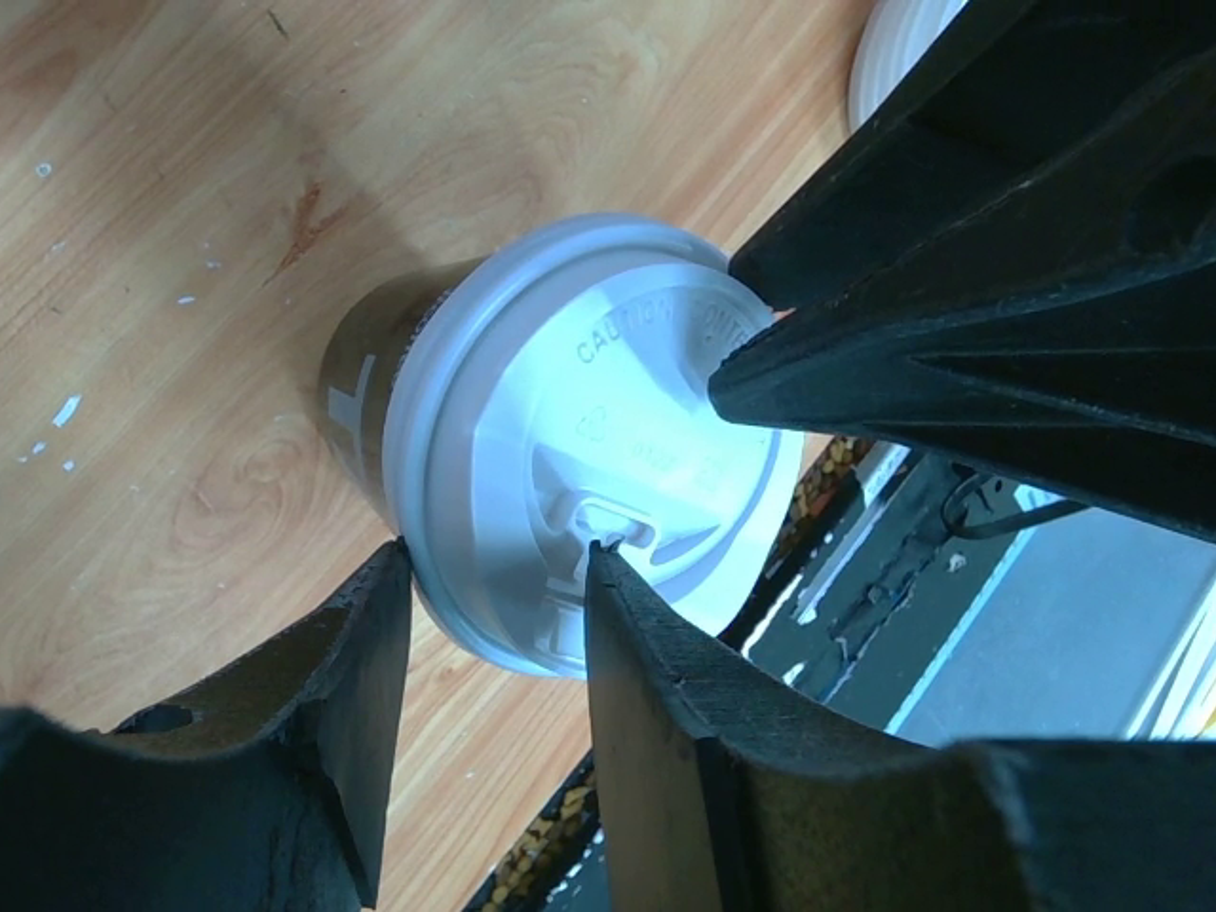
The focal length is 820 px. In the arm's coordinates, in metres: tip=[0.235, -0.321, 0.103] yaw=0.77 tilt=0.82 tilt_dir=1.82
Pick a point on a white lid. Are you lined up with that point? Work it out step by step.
White lid: at (559, 445)
Spot straight below the gripper: (497, 560)
Gap right in the image: about 0.005 m
Gap up in the image: about 0.023 m
Image right, in the arm's axes = (cos(yaw), sin(yaw)) = (cos(0.77), sin(0.77)) = (0.718, 0.696)
Image up, in the arm's axes = (-sin(yaw), cos(yaw)) = (-0.696, 0.718)
Move = gap right * image right + gap up * image up = 0.005 * (0.718, 0.696) + 0.023 * (-0.696, 0.718) = (-0.012, 0.020) m
New position = tip + move = (0.235, -0.321) + (-0.012, 0.020) = (0.223, -0.301) m
Distance to move = sqrt((-0.012)^2 + 0.020^2) = 0.023 m
Lined up (within 0.02 m)? 0.023 >= 0.02, so no
